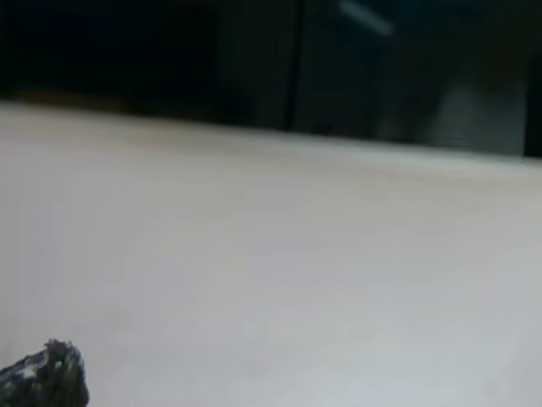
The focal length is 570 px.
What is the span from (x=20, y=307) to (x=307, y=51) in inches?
16.05

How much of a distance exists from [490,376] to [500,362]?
0.89 inches

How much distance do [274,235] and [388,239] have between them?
13.7 centimetres

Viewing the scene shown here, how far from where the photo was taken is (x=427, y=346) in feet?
2.27

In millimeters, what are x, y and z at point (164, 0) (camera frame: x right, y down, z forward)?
(-112, -216, 623)

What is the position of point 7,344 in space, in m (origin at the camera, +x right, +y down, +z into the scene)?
(-0.266, 0.144, 0.638)

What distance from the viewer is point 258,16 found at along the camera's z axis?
0.64 m

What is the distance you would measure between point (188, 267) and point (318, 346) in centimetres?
17.6

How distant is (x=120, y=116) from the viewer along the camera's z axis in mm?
630

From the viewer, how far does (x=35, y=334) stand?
640 millimetres

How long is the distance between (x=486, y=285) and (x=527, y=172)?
0.15m

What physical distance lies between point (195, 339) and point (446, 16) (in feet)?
1.56

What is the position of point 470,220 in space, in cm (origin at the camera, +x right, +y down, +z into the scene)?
(24.9, 2.1, 68.4)

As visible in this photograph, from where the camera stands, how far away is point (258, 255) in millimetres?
658

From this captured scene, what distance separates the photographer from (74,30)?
61.7 centimetres

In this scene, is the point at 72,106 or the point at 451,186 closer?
the point at 72,106

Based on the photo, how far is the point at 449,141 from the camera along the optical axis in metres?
0.67

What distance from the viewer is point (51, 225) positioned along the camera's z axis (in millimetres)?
633

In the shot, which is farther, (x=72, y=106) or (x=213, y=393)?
(x=213, y=393)

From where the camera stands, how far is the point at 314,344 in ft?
2.21
